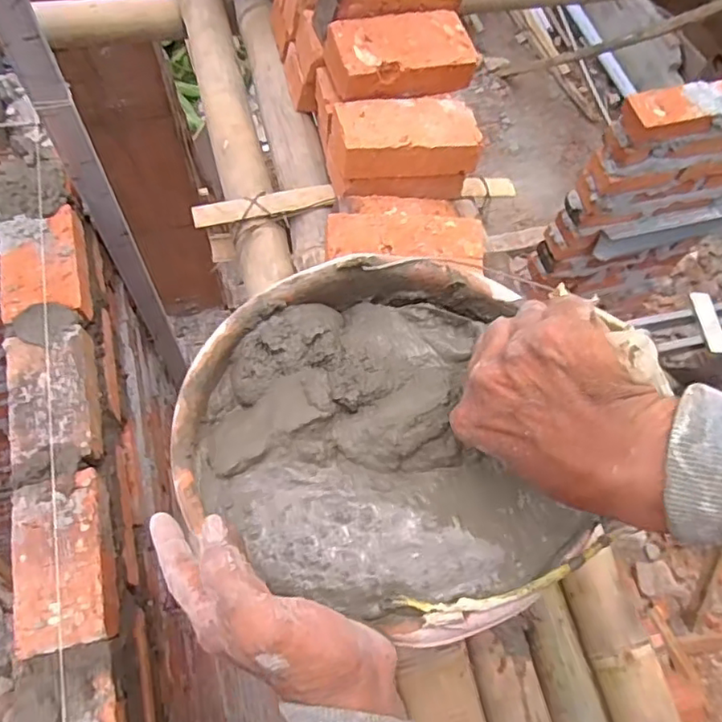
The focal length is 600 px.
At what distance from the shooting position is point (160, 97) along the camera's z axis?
2.121 m

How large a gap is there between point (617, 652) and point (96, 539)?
0.489m

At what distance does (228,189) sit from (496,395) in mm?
559

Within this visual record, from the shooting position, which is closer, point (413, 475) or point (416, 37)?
point (413, 475)

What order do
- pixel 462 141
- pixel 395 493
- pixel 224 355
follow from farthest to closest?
pixel 462 141 → pixel 224 355 → pixel 395 493

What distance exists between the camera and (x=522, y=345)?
0.308 m

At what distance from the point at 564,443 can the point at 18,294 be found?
60.7cm

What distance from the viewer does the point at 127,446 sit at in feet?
2.358

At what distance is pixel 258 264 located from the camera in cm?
67.8

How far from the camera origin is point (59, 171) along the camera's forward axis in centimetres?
73.0

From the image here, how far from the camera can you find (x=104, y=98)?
78.84 inches

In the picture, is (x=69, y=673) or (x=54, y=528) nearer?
(x=69, y=673)

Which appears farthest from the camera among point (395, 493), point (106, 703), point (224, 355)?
point (106, 703)

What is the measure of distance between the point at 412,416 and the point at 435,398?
0.071ft

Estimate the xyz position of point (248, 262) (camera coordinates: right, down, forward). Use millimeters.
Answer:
(-128, -112, 685)

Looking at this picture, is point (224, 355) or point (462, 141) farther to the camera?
point (462, 141)

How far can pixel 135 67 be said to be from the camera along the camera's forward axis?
2031mm

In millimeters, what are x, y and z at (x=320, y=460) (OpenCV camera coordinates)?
(-26, 62, 377)

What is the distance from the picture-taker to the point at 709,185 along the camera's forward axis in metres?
1.388

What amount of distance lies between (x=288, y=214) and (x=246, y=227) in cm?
6.6

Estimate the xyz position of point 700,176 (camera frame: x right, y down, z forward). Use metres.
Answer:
(0.760, -0.413, 1.342)

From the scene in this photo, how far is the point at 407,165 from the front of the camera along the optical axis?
26.13 inches

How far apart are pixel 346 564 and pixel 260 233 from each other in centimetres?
44.6
